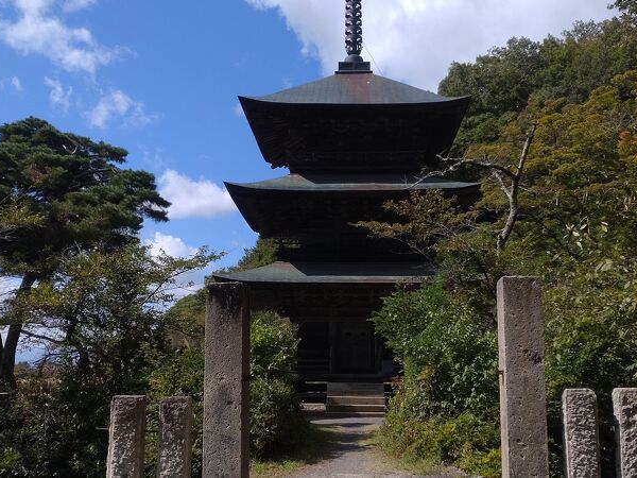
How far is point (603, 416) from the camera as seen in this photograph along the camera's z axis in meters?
7.63

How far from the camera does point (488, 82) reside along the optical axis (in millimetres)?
33521

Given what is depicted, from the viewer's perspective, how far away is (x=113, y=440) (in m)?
5.13

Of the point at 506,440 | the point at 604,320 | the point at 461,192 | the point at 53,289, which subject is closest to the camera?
the point at 506,440

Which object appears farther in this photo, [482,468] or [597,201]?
[597,201]

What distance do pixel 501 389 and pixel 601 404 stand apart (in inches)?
122

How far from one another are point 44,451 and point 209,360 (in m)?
4.86

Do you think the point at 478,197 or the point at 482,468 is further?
the point at 478,197

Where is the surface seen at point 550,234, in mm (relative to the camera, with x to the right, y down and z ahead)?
(5675, -117, 14518)

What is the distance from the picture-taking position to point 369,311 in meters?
14.6

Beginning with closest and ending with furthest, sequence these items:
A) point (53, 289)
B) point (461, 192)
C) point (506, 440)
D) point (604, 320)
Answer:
point (506, 440) → point (604, 320) → point (53, 289) → point (461, 192)

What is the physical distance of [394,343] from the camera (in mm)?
9698

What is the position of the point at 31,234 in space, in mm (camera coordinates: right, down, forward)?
(-8999, -150, 18899)

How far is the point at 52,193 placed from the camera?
20982mm

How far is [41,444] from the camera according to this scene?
28.9ft

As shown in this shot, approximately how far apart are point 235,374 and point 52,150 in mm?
19367

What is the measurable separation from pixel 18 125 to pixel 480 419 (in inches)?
854

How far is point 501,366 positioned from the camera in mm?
5296

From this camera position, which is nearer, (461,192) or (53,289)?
(53,289)

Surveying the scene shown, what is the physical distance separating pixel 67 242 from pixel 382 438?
13847 mm

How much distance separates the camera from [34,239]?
19086 millimetres

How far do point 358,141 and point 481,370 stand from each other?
29.7 ft

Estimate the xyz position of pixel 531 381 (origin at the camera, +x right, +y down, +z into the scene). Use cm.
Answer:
(182, 122, 507)
